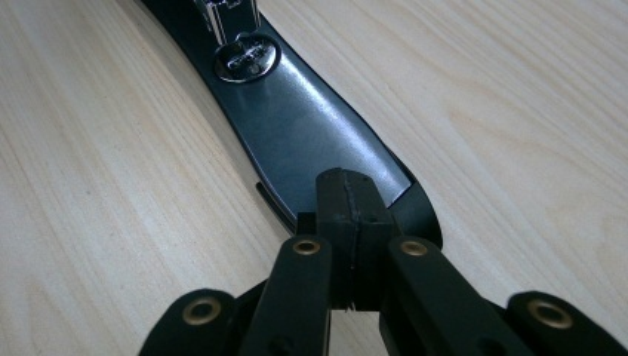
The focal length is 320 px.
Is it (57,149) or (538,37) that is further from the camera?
(538,37)

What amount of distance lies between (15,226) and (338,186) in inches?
4.99

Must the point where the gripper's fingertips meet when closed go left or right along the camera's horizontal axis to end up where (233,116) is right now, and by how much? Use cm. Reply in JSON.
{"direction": "left", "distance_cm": 4.0}

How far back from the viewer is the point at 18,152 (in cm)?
13.3

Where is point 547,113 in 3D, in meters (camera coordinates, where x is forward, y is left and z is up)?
(0.144, -0.106, 0.029)

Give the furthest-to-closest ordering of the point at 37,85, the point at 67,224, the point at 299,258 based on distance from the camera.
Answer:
1. the point at 37,85
2. the point at 67,224
3. the point at 299,258

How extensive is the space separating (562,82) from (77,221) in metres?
0.219

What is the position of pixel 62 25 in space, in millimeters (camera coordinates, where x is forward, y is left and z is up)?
(156, 122, 75)

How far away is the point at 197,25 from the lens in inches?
5.56

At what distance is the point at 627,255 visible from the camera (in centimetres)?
12.3

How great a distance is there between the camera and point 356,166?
0.110m

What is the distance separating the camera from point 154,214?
12.5 cm

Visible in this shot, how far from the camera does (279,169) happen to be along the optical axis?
0.118 metres

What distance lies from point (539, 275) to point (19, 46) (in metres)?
0.247

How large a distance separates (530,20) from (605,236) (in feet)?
0.359

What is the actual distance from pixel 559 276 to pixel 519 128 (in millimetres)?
63

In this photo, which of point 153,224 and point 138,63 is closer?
point 153,224

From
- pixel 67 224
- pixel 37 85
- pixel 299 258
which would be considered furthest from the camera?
pixel 37 85

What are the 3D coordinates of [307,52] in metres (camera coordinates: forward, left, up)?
(0.152, 0.003, 0.060)

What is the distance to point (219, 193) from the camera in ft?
0.423

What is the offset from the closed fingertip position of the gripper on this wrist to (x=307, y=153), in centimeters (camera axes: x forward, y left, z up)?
(0.7, 1.1, 1.8)

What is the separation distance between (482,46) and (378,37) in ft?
0.166

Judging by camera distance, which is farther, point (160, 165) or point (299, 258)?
point (160, 165)

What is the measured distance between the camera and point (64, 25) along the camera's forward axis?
156 mm

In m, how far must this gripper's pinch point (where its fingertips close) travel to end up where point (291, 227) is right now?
0.021

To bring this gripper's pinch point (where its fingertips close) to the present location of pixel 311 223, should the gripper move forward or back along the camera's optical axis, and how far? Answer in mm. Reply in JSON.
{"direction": "back", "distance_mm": 26}

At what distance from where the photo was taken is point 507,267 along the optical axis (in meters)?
0.121
